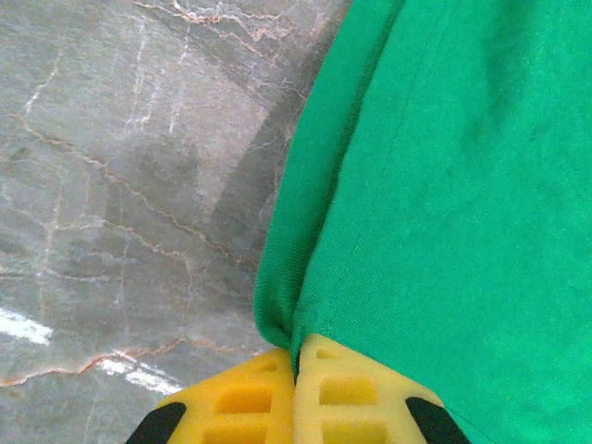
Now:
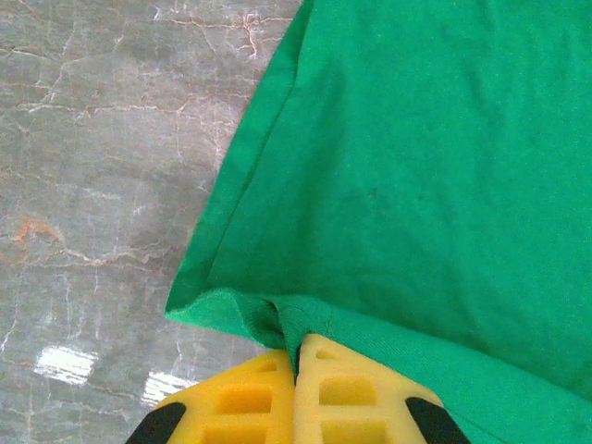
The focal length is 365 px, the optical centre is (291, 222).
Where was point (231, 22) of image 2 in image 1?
out of view
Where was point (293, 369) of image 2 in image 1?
on the gripper
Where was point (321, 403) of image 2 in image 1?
on the gripper
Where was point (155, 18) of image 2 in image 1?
out of view
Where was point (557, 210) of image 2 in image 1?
out of view
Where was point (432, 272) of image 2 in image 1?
[570, 159]
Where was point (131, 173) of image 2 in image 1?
out of view
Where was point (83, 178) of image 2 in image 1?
out of view
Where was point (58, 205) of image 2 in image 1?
out of view
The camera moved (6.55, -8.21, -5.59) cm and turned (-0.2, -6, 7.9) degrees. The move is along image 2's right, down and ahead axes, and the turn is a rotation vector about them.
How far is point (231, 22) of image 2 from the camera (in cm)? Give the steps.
Same point in image 1: out of view, so can't triangulate
Depth by eye ≈ 18.2 cm
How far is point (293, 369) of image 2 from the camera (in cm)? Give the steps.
Same point in image 1: it moves with the camera, so can't triangulate
Depth by eye ≈ 7.6 cm
